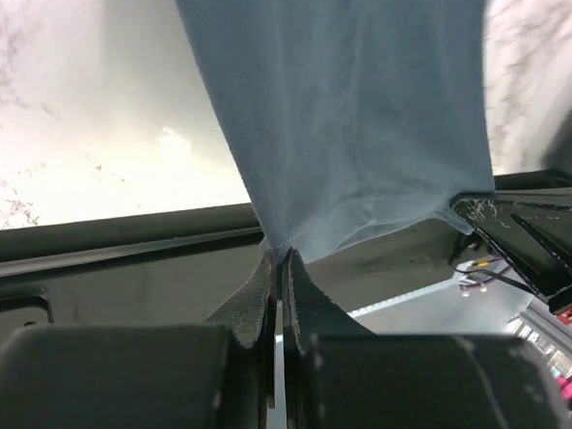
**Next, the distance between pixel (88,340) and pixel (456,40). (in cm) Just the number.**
28.8

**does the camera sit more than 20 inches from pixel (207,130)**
No.

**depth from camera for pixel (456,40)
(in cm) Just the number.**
25.3

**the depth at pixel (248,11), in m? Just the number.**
0.188

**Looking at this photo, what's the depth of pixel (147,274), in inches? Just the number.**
9.9

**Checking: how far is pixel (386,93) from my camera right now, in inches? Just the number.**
9.8

